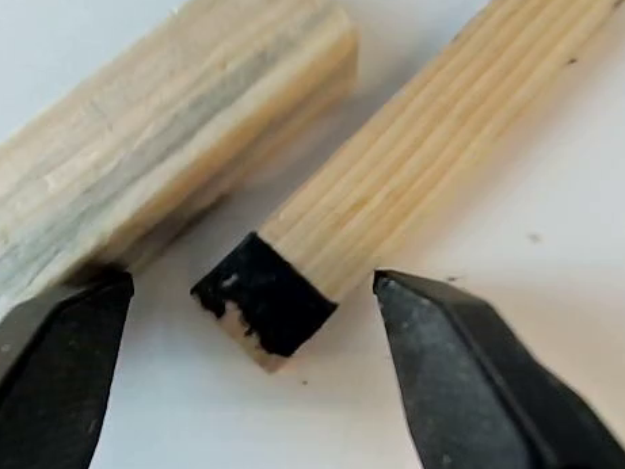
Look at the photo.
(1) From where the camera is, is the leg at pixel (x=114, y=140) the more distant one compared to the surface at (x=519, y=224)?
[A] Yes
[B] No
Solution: B
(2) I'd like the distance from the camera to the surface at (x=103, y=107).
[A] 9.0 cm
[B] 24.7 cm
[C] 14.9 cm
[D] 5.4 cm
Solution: A
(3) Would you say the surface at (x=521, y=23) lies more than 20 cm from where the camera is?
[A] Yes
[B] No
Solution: B
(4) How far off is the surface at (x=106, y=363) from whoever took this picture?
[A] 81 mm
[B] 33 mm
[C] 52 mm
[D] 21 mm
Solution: A
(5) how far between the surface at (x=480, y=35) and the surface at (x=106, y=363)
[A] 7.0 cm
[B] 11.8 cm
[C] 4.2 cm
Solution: B
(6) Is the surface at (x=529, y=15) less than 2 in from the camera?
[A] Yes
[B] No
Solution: B
